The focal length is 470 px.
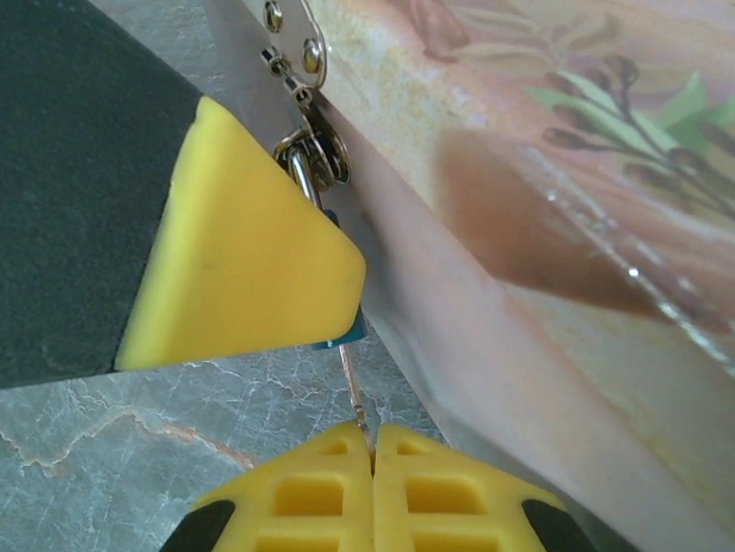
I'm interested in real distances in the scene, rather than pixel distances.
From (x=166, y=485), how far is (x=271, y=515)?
0.499 feet

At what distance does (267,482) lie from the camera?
70 mm

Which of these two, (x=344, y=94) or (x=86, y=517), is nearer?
(x=344, y=94)

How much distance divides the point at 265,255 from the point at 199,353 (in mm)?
16

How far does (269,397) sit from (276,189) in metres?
0.143

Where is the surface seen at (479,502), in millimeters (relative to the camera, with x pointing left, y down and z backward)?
(-16, 33, -68)

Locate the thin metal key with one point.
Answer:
[357, 391]

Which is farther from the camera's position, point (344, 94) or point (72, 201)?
point (344, 94)

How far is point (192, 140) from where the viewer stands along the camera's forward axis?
0.058m

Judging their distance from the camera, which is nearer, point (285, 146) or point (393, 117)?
point (393, 117)

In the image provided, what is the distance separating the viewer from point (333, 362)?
0.623ft

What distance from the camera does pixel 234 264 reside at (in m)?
0.062

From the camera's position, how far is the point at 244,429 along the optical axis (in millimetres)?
189

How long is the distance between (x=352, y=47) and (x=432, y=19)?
12mm

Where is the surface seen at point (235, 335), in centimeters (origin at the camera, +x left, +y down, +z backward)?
(1.8, 0.8, -6.3)

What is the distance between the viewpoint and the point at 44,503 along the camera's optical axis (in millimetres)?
203

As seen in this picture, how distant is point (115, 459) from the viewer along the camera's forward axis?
0.663 ft

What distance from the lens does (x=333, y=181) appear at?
91 millimetres
